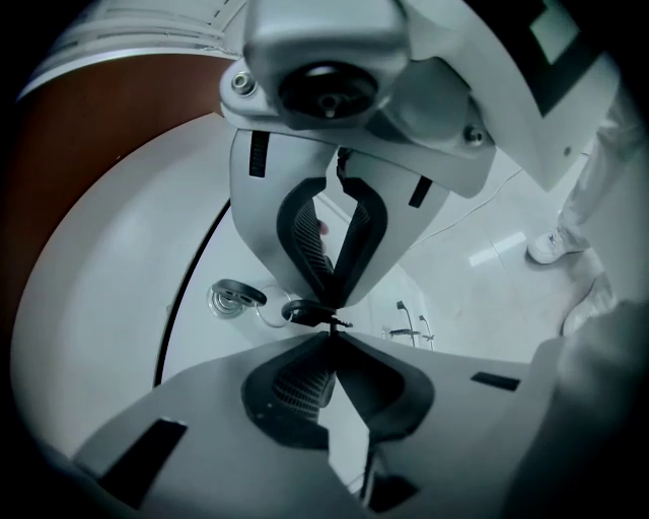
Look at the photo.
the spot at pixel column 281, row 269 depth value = 10.9 centimeters
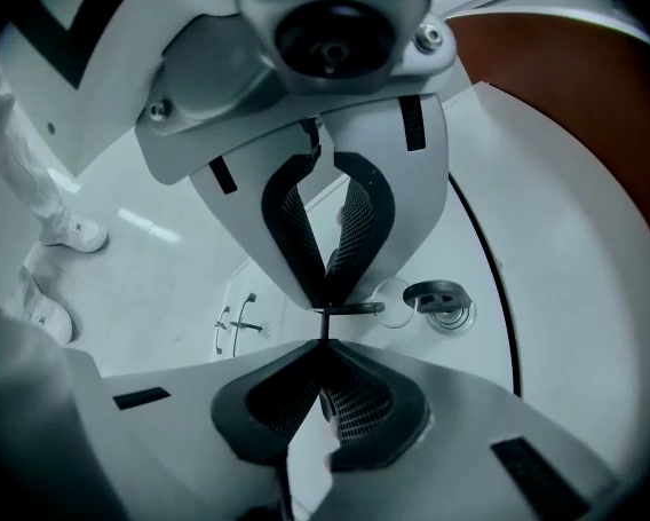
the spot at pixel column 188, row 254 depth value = 51.2 centimeters
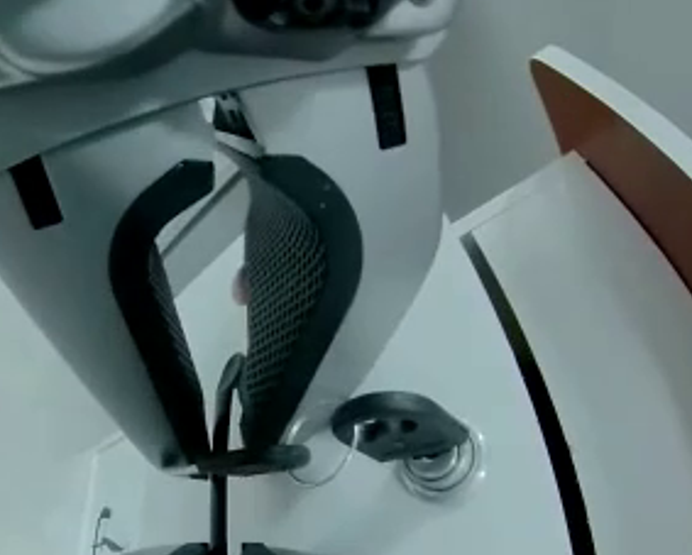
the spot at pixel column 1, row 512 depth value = 32.3 centimeters
